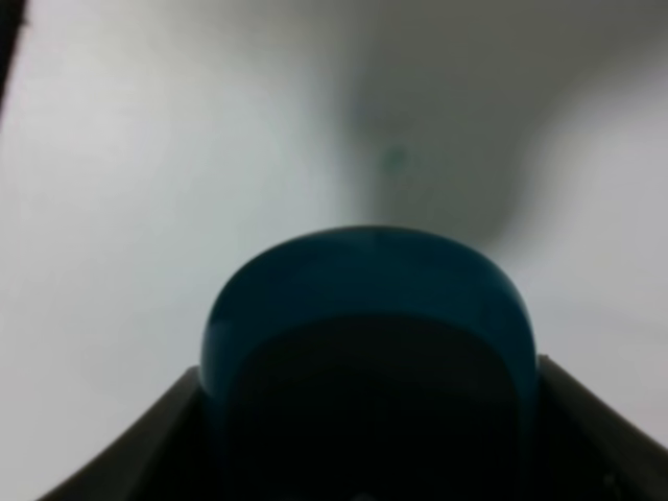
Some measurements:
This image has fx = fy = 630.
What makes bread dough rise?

Yeast

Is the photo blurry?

Yes, the photo looks blurry.

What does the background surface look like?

A plain, pale grey-white surface

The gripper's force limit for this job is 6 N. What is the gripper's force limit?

6 N

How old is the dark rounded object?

I can't tell the age of the dark rounded object from a photo.

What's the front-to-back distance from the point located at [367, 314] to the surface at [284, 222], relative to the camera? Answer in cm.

About 11 cm.

